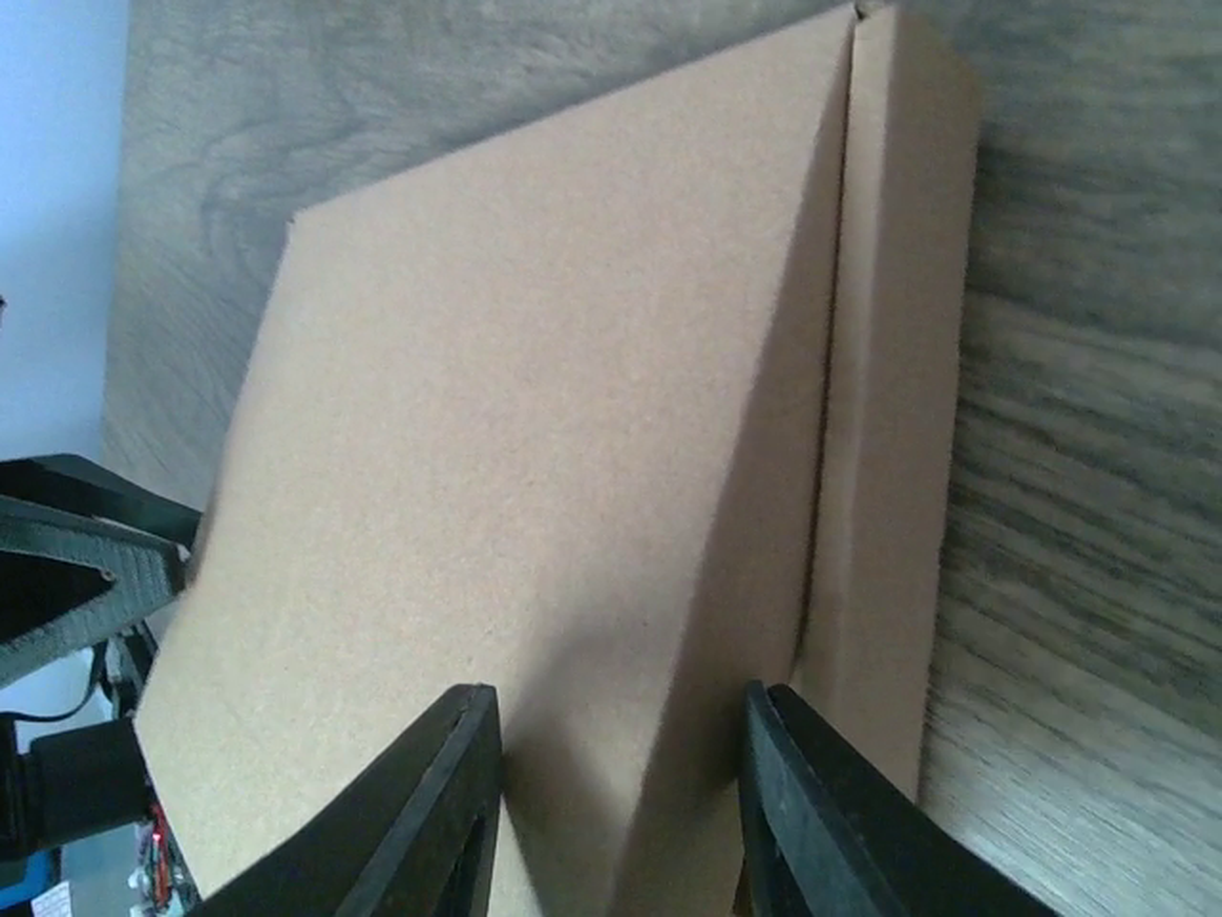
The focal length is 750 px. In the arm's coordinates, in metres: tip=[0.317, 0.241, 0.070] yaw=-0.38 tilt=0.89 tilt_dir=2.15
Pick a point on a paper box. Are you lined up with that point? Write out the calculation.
Paper box: at (554, 438)
Going straight down, the gripper lands at: (619, 727)
Offset right in the picture ≈ -0.016 m
Offset up in the picture ≈ 0.038 m
Picture right, in the arm's axes = (cos(yaw), sin(yaw)) = (cos(-0.38), sin(-0.38)) = (0.929, -0.371)
Picture up, in the arm's axes = (-sin(yaw), cos(yaw)) = (0.371, 0.929)
Move = offset right · picture right + offset up · picture up = -0.016 · (0.929, -0.371) + 0.038 · (0.371, 0.929) = (-0.001, 0.041) m
New position = tip + move = (0.317, 0.241) + (-0.001, 0.041) = (0.316, 0.282) m
Length of the move = √((-0.001)² + 0.041²) = 0.041 m
Lined up (within 0.02 m)? 0.041 ≥ 0.02, so no
